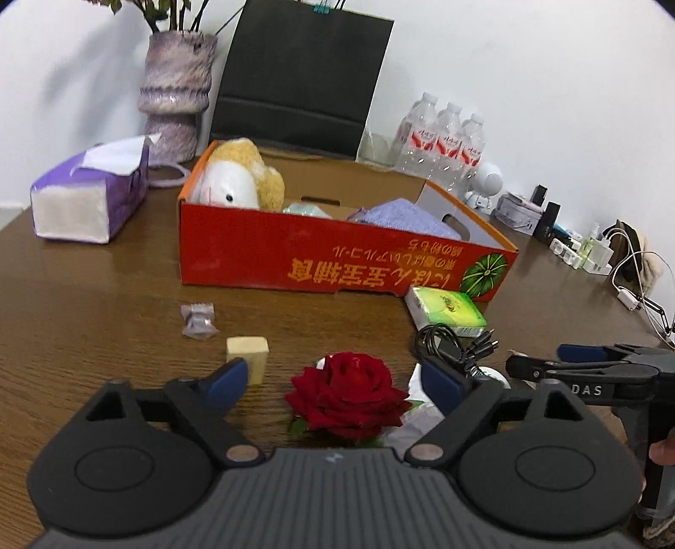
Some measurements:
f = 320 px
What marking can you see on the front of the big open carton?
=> It has upside-down East Asian lettering and a picture of a round green slice or leaf near its right end.
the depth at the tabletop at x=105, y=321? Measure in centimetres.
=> Seen from the camera, the tabletop at x=105, y=321 lies at a depth of 17.8 centimetres.
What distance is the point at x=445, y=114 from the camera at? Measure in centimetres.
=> The camera sees the point at x=445, y=114 at a depth of 57.5 centimetres.
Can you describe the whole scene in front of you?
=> I'm looking across a brown wooden table against a white wall, with a rose, a small pale block, a wrapped sweet and a coiled cable close to my gripper. Behind them is an open carton holding a soft toy and a folded cloth, with a tissue pack to its left. Further back are a vase, a paper bag, some water bottles and assorted small items, and another gripper is visible on the right.
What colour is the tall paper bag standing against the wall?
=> The paper bag is black.
